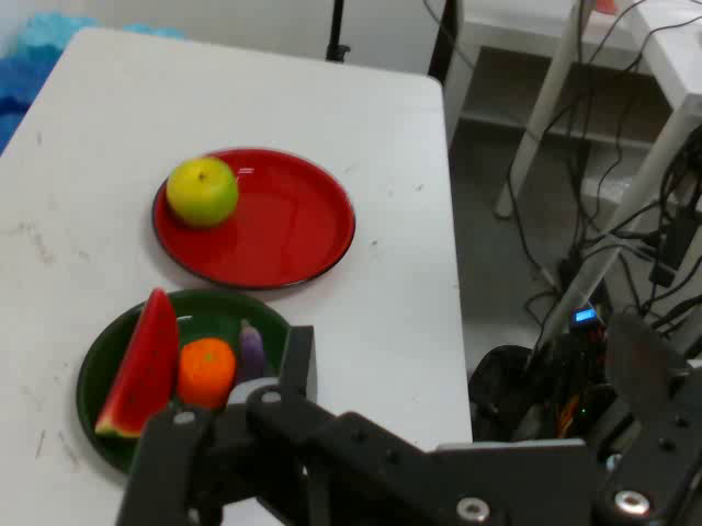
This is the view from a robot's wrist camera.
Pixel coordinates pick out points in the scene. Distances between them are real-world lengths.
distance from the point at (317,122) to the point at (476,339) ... 712 mm.
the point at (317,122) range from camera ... 1004 mm.
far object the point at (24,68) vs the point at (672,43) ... The point at (24,68).
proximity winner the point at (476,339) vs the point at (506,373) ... The point at (506,373).
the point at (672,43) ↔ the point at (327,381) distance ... 722 mm.
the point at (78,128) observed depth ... 912 mm.
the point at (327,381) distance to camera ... 709 mm.
